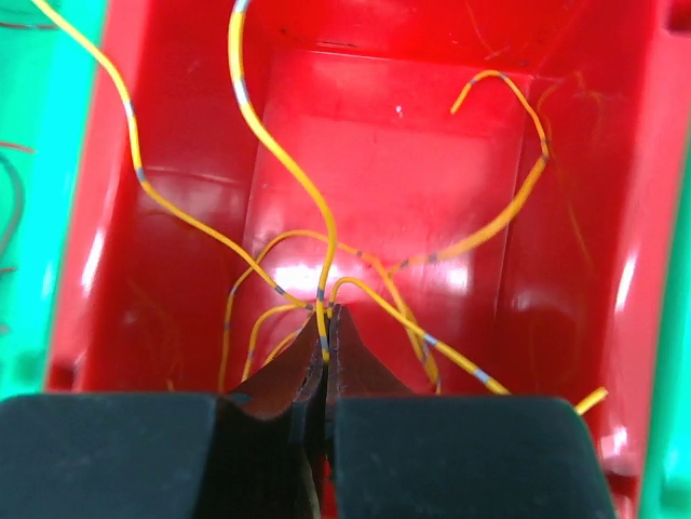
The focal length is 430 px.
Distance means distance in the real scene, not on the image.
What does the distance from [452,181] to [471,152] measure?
0.042ft

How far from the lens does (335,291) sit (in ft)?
0.522

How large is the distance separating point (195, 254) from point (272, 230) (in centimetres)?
3.4

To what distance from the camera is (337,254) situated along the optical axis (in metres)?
0.161

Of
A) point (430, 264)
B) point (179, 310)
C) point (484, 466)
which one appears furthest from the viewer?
point (430, 264)

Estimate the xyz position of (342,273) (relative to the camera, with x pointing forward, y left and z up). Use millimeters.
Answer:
(162, 2, -4)

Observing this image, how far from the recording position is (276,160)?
0.543 feet

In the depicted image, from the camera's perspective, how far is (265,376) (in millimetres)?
87

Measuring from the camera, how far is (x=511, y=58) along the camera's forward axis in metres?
0.154

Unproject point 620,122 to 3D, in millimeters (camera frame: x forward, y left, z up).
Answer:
(106, -68, 35)

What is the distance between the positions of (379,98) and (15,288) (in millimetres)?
164

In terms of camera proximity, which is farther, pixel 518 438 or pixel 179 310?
pixel 179 310

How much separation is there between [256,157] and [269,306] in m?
0.058

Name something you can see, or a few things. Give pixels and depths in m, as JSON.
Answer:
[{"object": "red plastic bin", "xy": [377, 131], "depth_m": 0.162}]

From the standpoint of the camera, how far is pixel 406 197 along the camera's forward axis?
16.1 cm

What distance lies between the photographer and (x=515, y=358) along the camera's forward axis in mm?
141

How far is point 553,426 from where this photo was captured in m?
0.032

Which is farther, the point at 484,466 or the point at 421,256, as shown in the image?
the point at 421,256
